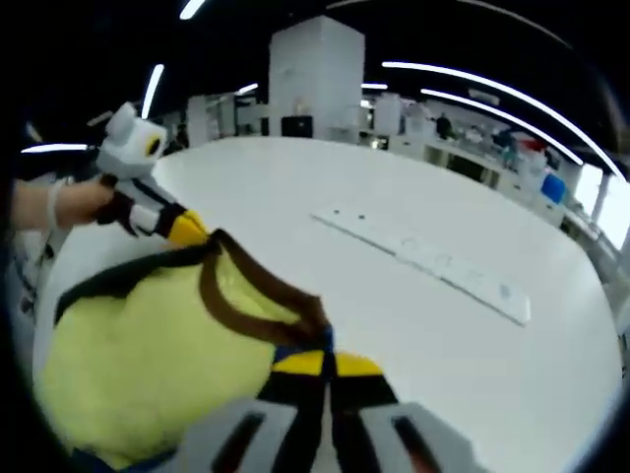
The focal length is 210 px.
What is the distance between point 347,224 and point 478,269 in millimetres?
177

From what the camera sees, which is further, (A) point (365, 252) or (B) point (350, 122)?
(B) point (350, 122)

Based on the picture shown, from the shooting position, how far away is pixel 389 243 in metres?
0.230

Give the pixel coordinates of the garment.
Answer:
[148, 355]

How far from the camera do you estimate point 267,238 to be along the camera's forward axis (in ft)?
0.762

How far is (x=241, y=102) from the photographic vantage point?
14.608ft

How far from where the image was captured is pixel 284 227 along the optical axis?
253mm

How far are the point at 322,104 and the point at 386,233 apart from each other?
8.421 feet

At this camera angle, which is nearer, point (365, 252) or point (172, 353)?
point (172, 353)

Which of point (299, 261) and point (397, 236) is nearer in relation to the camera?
point (299, 261)

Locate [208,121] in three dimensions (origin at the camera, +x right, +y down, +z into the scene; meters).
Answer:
(-3.228, -3.683, 4.204)

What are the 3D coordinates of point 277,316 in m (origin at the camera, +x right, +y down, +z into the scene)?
(-0.034, 0.046, 0.143)

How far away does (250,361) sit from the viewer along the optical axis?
0.113 m

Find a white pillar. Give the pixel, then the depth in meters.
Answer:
(315, 83), 1.872 meters

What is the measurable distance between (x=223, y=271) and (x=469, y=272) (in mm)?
255

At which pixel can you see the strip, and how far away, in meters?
(423, 261), 0.207 meters

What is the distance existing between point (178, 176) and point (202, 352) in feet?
2.052

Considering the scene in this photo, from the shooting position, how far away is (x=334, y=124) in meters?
2.330

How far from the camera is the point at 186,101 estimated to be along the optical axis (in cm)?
344.0

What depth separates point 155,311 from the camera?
129 mm
